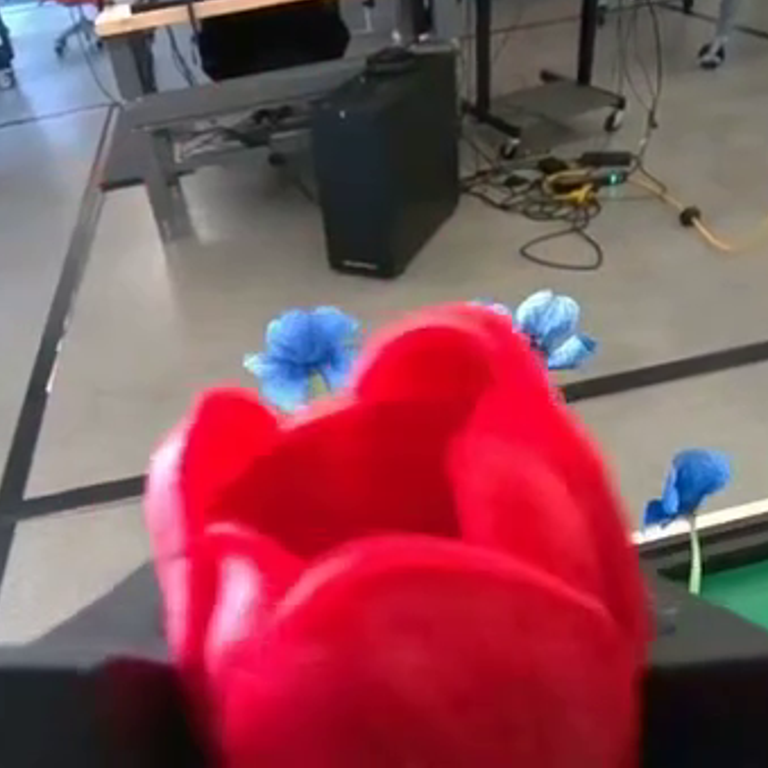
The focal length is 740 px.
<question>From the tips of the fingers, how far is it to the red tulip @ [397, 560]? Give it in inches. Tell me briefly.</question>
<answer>The fingertips are 1.9 inches from the red tulip @ [397, 560].</answer>
